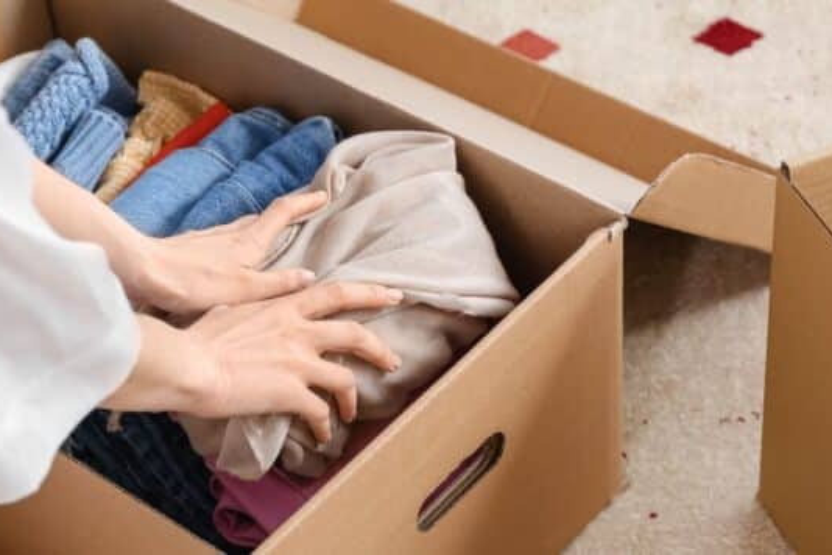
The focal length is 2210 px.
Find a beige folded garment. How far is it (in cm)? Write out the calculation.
Position in the image: (391, 250)
Endpoints: (254, 477), (454, 144)
Size in pixels = sqrt((454 - 254)**2 + (477 - 144)**2) = 388 px
Actual size ~ 26.1 cm
Distance = focal length * actual size / size in pixels = 2210 * 26.1 / 388 = 148.7 cm
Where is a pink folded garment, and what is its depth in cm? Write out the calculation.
Position in the image: (274, 493)
Endpoints: (217, 527), (391, 420)
Size in pixels = sqrt((391 - 217)**2 + (527 - 420)**2) = 204 px
Actual size ~ 13.2 cm
Distance = focal length * actual size / size in pixels = 2210 * 13.2 / 204 = 143.0 cm
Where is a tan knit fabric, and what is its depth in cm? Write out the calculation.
Position in the image: (153, 127)
Endpoints: (100, 198), (186, 83)
Size in pixels = sqrt((186 - 100)**2 + (198 - 83)**2) = 144 px
Actual size ~ 11.0 cm
Distance = focal length * actual size / size in pixels = 2210 * 11.0 / 144 = 168.8 cm
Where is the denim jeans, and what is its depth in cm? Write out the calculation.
Position in the image: (197, 172)
Endpoints: (126, 220), (279, 114)
Size in pixels = sqrt((279 - 126)**2 + (220 - 114)**2) = 186 px
Actual size ~ 13.4 cm
Distance = focal length * actual size / size in pixels = 2210 * 13.4 / 186 = 159.2 cm
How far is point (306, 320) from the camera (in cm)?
138.9
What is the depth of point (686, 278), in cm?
177.3
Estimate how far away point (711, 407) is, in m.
1.679
